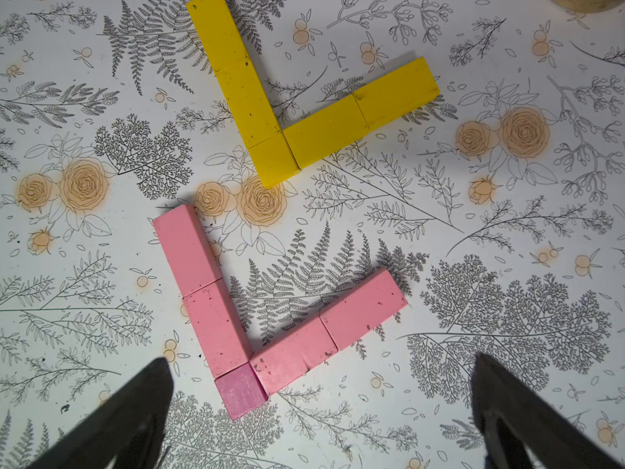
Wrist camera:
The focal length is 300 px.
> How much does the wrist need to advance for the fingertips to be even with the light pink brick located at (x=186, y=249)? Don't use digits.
Thirteen centimetres
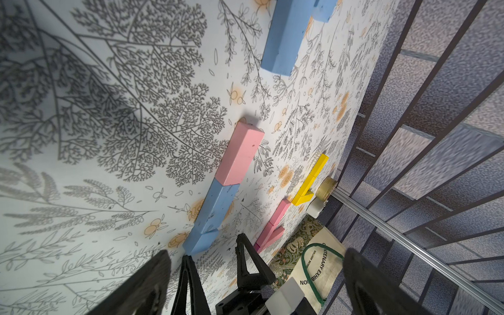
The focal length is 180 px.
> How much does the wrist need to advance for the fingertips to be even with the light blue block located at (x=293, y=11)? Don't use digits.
Ten centimetres
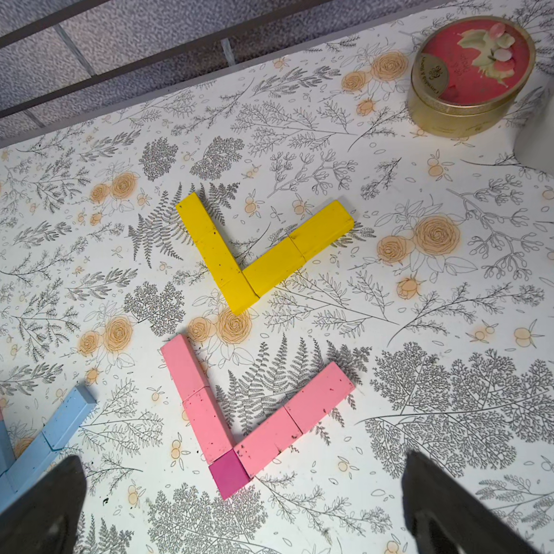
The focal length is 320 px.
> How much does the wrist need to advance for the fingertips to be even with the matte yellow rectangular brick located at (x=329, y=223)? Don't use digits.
Twenty-six centimetres
